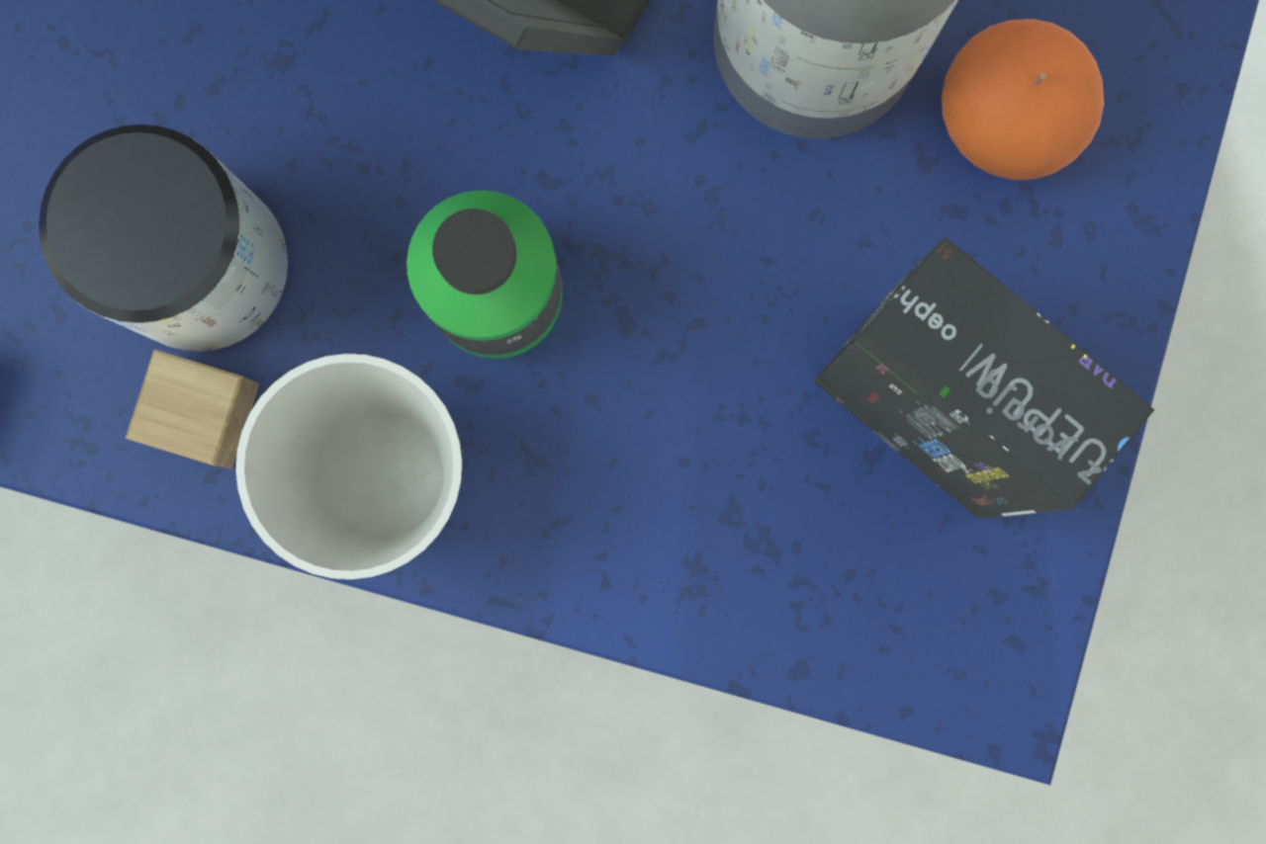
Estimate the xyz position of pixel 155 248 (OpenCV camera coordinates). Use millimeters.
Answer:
(-175, -64, 716)

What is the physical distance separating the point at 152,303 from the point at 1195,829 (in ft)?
3.677

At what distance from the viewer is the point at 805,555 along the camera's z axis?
0.819m

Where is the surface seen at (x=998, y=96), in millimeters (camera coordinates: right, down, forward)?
(145, -129, 774)

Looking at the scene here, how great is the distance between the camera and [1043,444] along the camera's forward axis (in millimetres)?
641

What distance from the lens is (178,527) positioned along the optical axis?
2.689ft

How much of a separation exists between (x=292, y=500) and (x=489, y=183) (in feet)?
0.528

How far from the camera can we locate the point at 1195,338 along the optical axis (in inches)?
62.76

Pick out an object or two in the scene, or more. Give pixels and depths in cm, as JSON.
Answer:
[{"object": "cube", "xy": [192, 409], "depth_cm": 78.5}, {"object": "cup", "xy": [348, 466], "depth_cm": 81.7}]

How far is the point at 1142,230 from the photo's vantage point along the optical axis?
82.8 cm

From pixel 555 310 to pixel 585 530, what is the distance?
9.3cm

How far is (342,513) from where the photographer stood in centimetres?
81.6

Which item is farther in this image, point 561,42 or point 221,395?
point 221,395

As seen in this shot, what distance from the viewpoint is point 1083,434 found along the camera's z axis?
64.2cm

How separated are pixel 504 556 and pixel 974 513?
0.644 ft

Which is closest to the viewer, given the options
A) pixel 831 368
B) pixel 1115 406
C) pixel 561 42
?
pixel 1115 406

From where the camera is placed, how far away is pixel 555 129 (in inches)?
32.71

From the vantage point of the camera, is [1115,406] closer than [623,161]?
Yes
